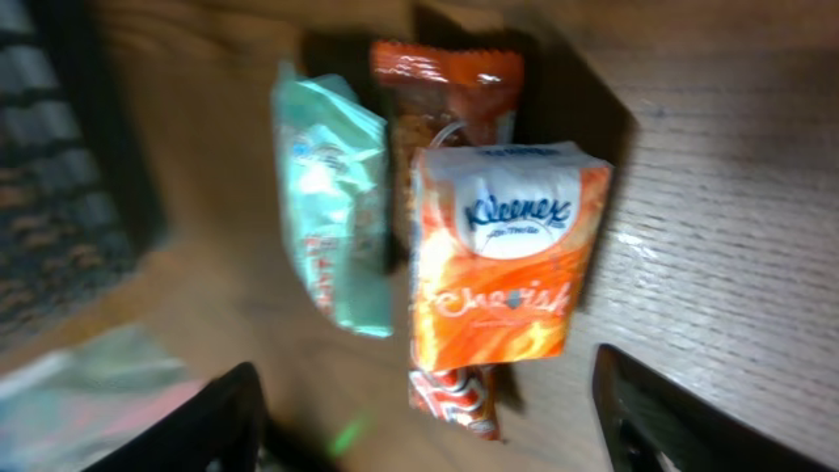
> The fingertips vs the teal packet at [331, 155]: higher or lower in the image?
Lower.
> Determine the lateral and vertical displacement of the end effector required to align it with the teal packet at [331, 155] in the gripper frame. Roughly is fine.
Left by 31 mm / up by 34 mm.
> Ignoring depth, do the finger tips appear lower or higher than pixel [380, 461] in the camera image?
Higher.
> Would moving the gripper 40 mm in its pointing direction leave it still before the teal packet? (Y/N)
Y.
